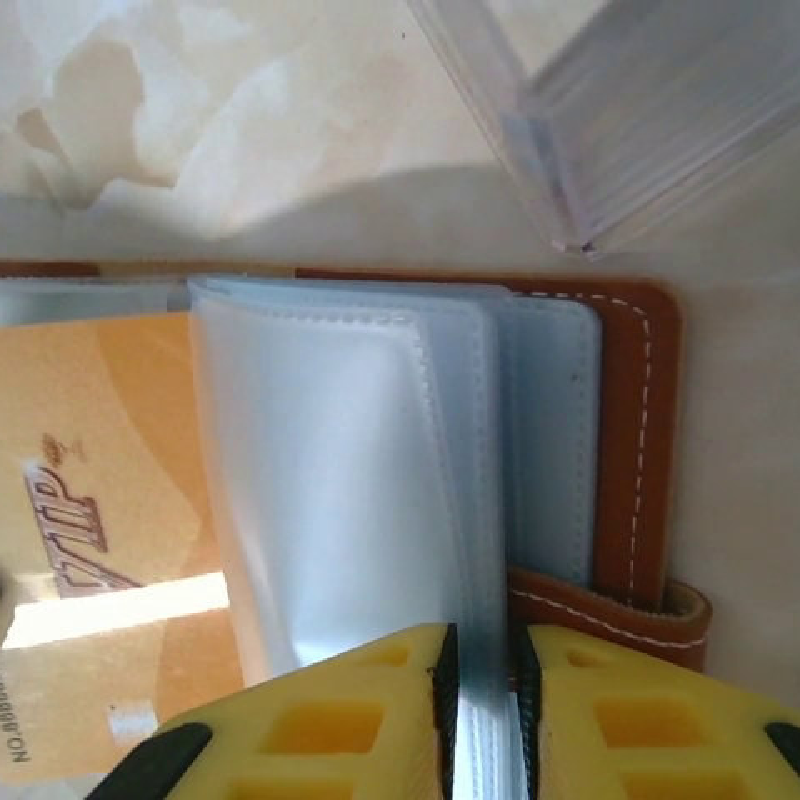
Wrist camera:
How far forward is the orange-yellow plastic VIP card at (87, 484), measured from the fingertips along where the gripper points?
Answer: Estimated 28 millimeters.
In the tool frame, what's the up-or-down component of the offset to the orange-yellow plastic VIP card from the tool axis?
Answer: That's 11 millimeters up, gripper frame.
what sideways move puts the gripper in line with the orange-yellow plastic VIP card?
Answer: Close to 70 millimeters left.
